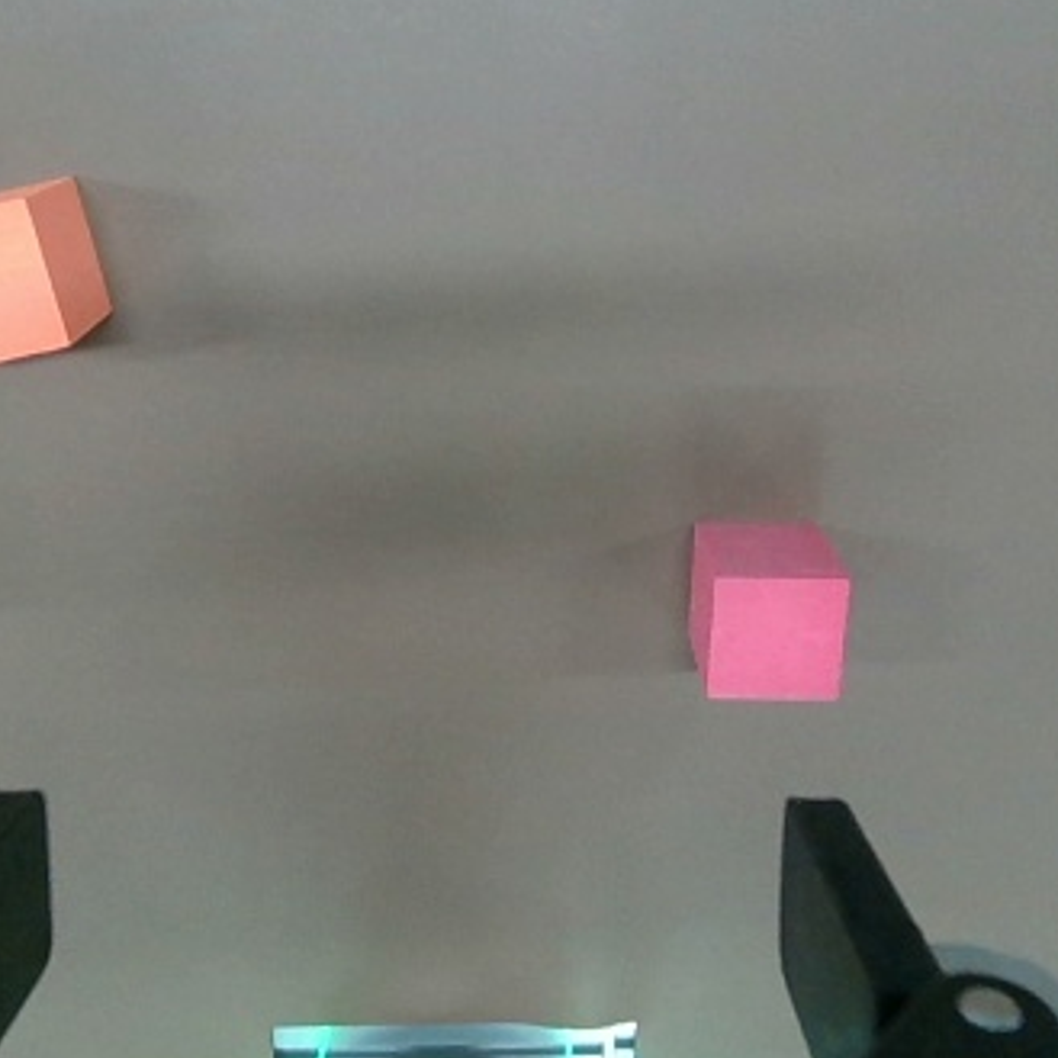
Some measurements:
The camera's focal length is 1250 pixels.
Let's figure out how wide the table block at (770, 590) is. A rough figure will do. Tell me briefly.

I'd say 66 mm.

